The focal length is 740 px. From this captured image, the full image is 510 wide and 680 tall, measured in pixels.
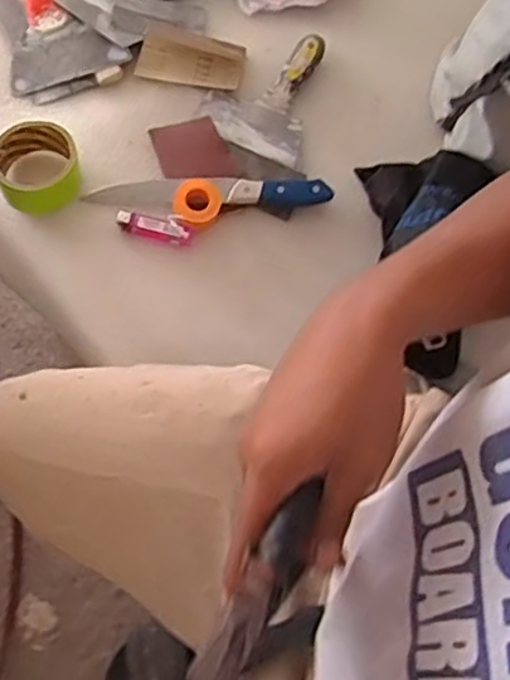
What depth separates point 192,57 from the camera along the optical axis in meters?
0.83

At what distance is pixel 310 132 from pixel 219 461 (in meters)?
0.43

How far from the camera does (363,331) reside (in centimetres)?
38.7

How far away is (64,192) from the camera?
730 millimetres

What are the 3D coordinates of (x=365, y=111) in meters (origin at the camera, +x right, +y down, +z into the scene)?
(0.130, -0.270, 0.863)

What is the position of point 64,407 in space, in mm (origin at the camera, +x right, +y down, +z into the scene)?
(-154, 54, 596)

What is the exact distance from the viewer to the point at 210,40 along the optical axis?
0.84 meters

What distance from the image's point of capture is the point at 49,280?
71.8cm

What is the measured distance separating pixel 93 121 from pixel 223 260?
0.22m

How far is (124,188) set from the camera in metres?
0.76

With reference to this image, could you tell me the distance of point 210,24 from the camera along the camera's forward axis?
874 millimetres

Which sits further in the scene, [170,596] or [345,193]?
[345,193]

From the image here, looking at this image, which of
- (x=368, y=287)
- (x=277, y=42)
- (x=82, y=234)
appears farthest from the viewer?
(x=277, y=42)

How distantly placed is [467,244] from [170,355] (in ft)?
1.15

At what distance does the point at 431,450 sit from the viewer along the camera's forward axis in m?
0.44

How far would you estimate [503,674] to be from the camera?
0.36 metres

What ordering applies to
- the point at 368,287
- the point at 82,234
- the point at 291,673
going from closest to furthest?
the point at 368,287 < the point at 291,673 < the point at 82,234

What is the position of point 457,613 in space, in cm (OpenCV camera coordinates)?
(9.3, 12.6, 38.6)

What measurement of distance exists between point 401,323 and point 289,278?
1.205 feet

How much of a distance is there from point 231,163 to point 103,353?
254mm

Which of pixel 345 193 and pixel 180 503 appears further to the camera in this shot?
pixel 345 193

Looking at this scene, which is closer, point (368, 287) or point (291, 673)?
point (368, 287)

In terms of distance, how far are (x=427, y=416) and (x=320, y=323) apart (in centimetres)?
18.8
